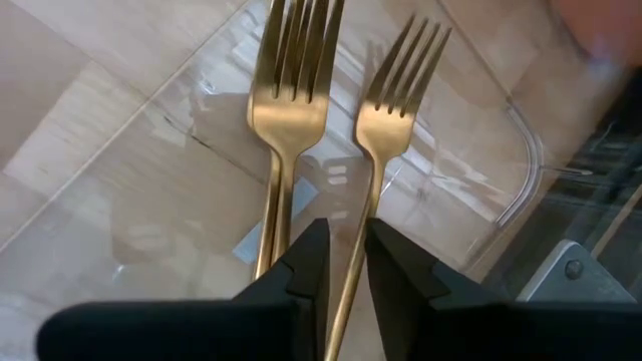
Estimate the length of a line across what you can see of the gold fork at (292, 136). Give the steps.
Actual size ≈ 2.2 cm
Edge pixels: (255, 131), (317, 141)
Size in pixels = √((317 − 255)² + (141 − 131)²) = 63 px
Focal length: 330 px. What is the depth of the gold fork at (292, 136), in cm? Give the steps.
Depth = focal length × actual size / size in pixels = 330 × 2.2 / 63 = 11.5 cm
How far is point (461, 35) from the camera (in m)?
0.136
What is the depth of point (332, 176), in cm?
13.2
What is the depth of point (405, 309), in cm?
7.4
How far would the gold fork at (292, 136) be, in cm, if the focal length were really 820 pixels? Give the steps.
Depth = focal length × actual size / size in pixels = 820 × 2.2 / 63 = 28.6 cm
